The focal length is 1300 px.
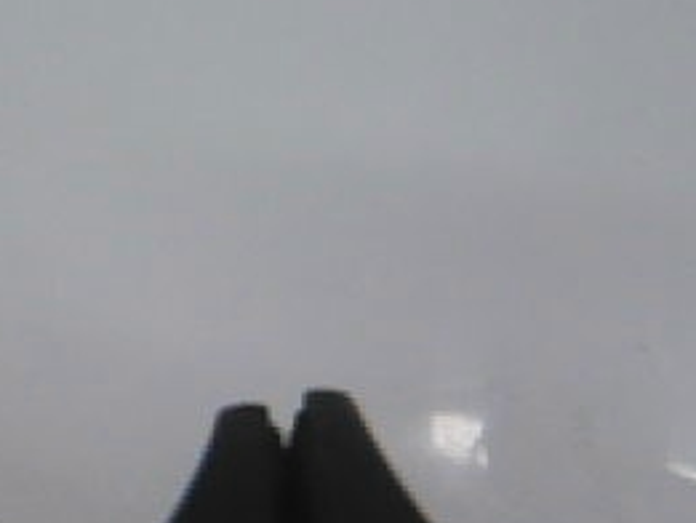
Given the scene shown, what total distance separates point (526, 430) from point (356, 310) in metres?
0.04

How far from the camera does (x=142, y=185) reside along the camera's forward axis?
28.5 centimetres

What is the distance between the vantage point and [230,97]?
28.2 centimetres

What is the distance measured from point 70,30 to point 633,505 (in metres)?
0.16

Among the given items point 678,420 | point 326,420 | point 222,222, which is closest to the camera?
point 326,420

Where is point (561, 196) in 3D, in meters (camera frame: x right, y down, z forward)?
(0.043, -0.013, 0.267)

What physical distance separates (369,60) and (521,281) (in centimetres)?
5.6

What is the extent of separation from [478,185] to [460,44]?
0.099 ft

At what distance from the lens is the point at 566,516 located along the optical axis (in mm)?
263

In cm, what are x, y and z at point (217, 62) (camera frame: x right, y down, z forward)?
(-2.9, -4.4, 28.3)

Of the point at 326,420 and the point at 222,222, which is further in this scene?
the point at 222,222

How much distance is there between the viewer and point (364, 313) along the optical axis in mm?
274

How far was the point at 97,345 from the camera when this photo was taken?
28.5 centimetres

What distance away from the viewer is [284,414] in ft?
0.91

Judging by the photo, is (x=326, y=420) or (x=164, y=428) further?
(x=164, y=428)

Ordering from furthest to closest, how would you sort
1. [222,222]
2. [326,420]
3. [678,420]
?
[222,222] > [678,420] > [326,420]

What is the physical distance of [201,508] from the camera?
0.10m

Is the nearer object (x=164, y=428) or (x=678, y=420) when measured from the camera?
(x=678, y=420)

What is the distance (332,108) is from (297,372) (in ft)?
0.18

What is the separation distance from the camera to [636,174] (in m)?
0.26

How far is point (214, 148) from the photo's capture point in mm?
282

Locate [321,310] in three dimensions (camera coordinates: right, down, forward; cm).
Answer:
(-0.6, 1.0, 27.6)

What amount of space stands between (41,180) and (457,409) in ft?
0.34
